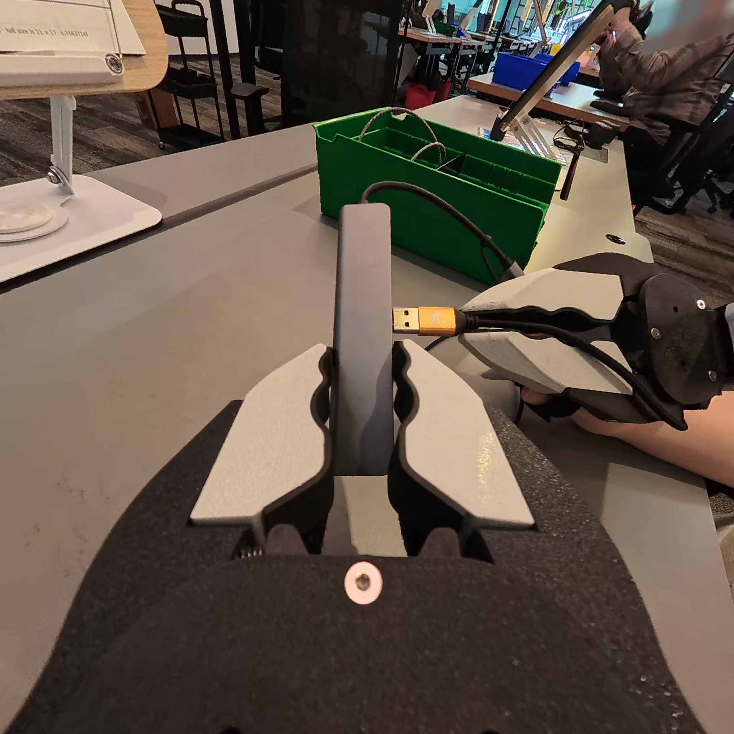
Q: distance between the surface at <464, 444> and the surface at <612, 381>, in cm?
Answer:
~12.5 centimetres
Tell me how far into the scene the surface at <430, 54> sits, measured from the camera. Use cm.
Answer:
339.0 centimetres, roughly.
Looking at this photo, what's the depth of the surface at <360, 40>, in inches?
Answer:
Around 48.4 inches.
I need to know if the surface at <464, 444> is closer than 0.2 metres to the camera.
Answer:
yes
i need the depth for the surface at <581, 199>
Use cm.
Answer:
That's 77.0 centimetres.
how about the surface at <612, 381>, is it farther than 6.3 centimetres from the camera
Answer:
yes
